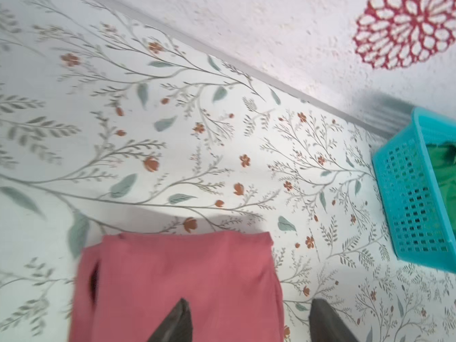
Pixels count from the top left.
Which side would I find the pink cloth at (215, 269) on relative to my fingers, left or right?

left

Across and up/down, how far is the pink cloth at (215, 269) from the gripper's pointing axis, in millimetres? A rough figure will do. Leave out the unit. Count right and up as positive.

[-37, -85]

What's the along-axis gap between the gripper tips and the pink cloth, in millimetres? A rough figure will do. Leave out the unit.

104

